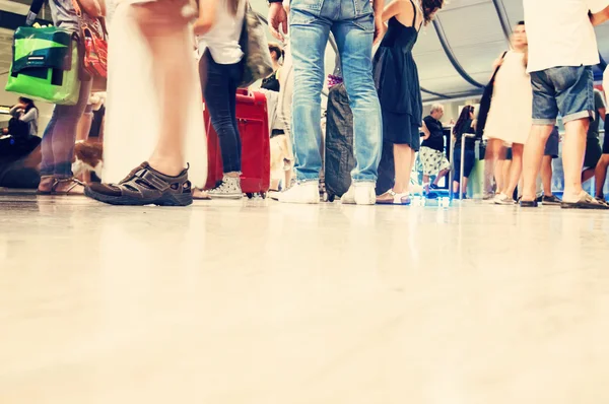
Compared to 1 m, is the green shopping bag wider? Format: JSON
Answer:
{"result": false}
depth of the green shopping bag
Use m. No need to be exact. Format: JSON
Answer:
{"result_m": 4.8}
